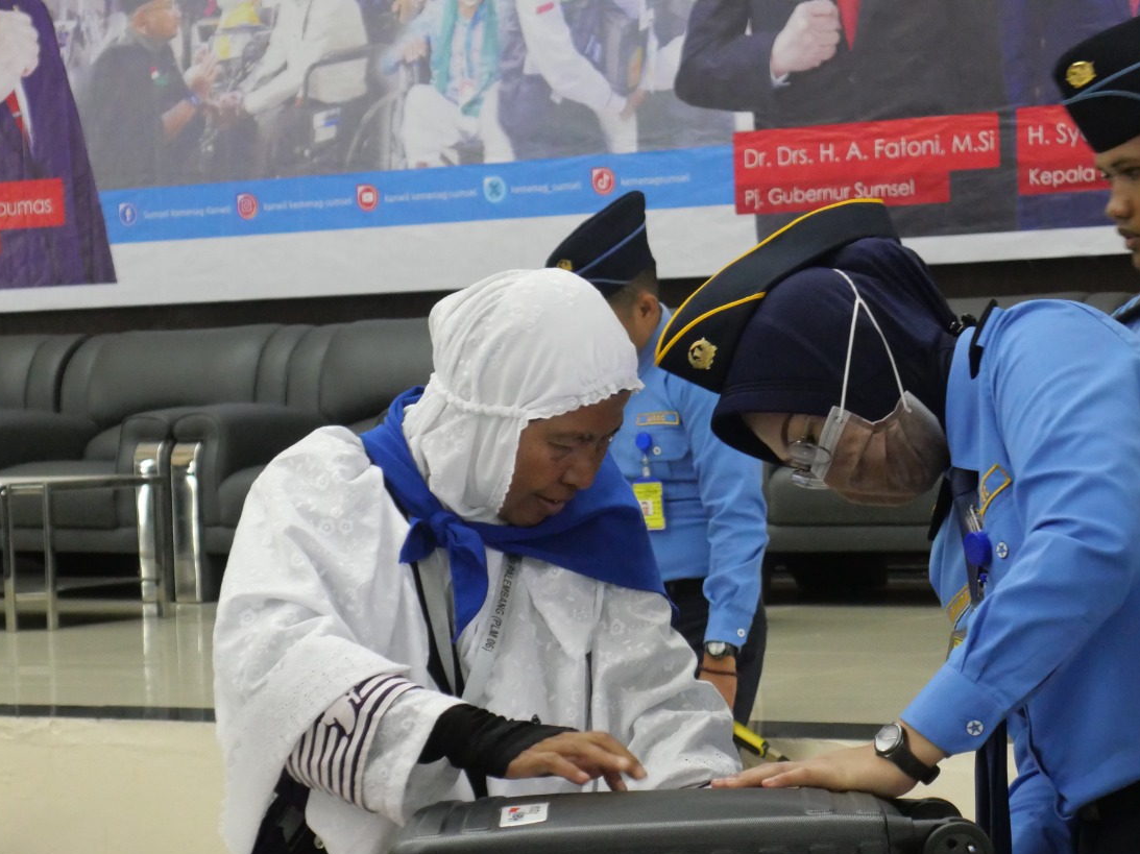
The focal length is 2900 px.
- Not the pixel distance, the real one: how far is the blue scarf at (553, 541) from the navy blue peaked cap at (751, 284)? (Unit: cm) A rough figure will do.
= 36
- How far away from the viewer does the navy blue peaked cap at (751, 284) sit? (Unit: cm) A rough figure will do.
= 276
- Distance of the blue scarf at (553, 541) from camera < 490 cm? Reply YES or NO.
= YES
